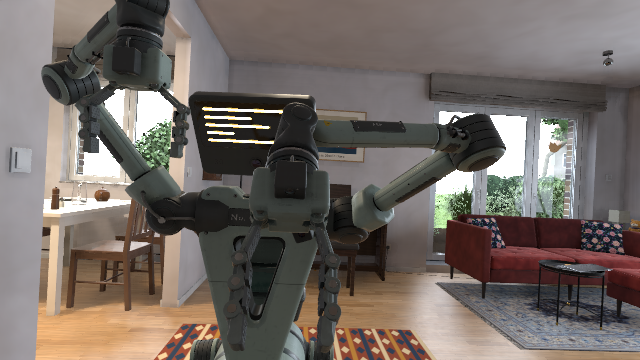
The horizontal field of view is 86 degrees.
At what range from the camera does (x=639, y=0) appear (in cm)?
245.6

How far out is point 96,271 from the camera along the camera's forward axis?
11.852 ft

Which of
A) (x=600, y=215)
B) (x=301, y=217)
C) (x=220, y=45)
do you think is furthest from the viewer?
(x=600, y=215)

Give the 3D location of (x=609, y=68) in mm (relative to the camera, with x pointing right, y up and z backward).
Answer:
(3219, 1240, -3797)

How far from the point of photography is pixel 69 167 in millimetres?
4139

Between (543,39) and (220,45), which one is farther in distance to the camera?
(220,45)

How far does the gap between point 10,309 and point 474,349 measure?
2.487m

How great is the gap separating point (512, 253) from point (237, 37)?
3.554m

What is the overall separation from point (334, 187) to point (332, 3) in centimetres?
205.7

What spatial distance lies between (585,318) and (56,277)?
14.059 feet

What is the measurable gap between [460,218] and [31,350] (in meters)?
3.809

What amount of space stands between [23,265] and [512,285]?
4.303 m

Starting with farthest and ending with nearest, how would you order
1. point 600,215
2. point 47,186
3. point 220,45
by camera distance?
point 600,215 → point 47,186 → point 220,45

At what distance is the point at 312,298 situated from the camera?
3.137 meters

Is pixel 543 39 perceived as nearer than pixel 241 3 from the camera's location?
No

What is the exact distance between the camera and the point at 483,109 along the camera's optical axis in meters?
4.485

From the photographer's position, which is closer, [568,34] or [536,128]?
[568,34]

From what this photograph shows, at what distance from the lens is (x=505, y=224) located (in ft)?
12.853

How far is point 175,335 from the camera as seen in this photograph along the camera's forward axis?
2275mm

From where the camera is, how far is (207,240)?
2.560 feet

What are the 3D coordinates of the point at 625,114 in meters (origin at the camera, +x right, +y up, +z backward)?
(3.981, 0.854, -4.451)

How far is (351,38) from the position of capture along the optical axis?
3.365 meters

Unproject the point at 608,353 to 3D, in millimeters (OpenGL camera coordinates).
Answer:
(1988, -1196, -2354)
